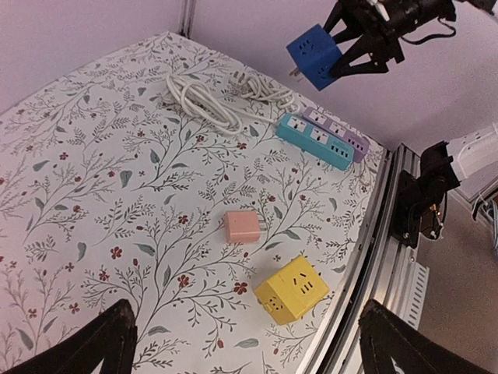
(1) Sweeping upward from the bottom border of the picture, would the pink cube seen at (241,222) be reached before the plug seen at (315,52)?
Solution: Yes.
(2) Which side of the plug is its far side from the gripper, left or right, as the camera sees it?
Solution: Right.
